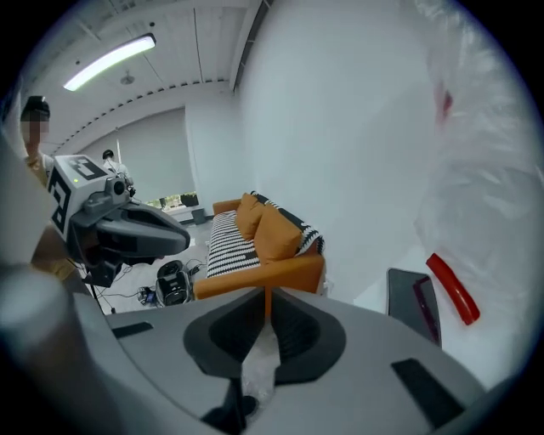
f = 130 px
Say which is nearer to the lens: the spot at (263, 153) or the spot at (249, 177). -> The spot at (263, 153).
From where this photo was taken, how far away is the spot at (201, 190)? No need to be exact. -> 2.5 m.
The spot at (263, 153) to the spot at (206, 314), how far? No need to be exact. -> 1.5 m.
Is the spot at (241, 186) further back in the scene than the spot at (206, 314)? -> Yes.
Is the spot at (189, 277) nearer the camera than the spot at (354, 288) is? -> No.
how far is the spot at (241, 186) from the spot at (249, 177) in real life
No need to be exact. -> 0.5 m.
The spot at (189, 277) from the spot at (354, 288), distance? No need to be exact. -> 1.4 m.
